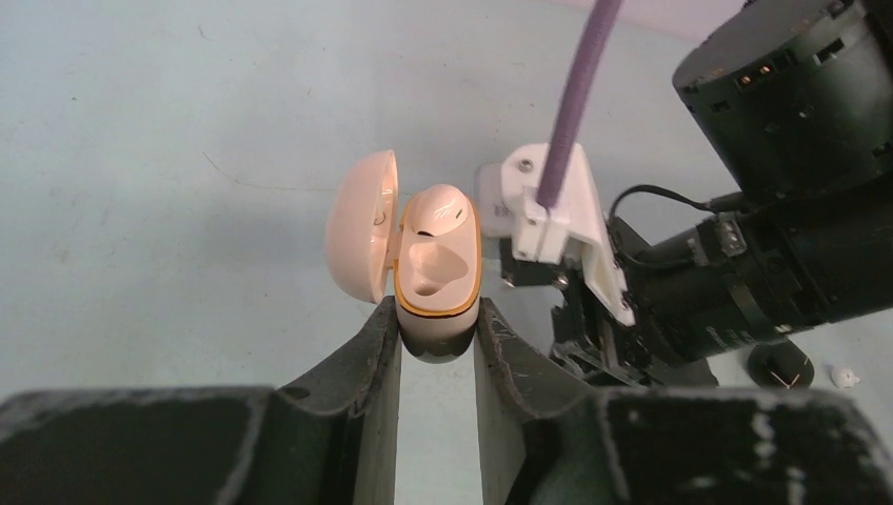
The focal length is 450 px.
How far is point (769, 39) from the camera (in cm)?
12.9
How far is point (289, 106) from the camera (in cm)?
36.7
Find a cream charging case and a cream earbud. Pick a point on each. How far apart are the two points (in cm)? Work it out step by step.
Cream charging case: at (422, 246), depth ≈ 12.1 cm
Cream earbud: at (441, 207), depth ≈ 12.4 cm
Offset in the image plane ≈ 1.2 cm
Depth offset = 12.4 - 12.1 = 0.3 cm
Total distance = sqrt(offset in the image plane^2 + depth offset^2) = sqrt(1.2^2 + 0.3^2) = 1.2 cm
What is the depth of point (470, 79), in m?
0.466
